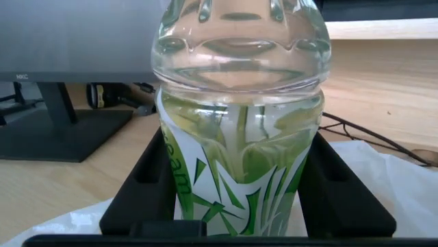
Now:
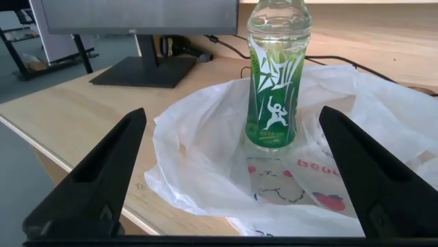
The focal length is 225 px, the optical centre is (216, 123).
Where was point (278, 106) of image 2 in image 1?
out of view
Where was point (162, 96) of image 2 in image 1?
[57, 179]
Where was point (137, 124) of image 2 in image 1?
on the gripper
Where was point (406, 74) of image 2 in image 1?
[405, 131]
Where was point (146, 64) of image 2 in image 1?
[57, 120]
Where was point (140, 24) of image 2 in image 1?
[35, 67]
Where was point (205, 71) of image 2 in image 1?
[141, 130]
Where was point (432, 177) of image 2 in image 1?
out of view
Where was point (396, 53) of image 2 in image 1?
[390, 106]
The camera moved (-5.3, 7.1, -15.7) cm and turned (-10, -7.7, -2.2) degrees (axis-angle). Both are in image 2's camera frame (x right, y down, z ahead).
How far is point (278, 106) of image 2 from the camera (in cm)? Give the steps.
In image 1: out of view, so can't triangulate
Depth ≈ 26.4 cm
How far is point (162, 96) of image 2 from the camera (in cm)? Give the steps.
In image 1: (57, 179)
Lens distortion: small
Without the rotation = (57, 179) rotated by (10, 7.7, 2.2) degrees = (101, 131)
Parallax in x = 101 − 162 = -61 px
Pixels from centre = 101 − 216 = -115 px
Depth = (focal length × move right − pixels from centre × move ahead) / parallax = (225 × (-5.3) − (-115) × (-15.7)) / (-61) = (-1192.5 − 1805.5) / (-61) = -2998 / (-61) = 49.1 cm
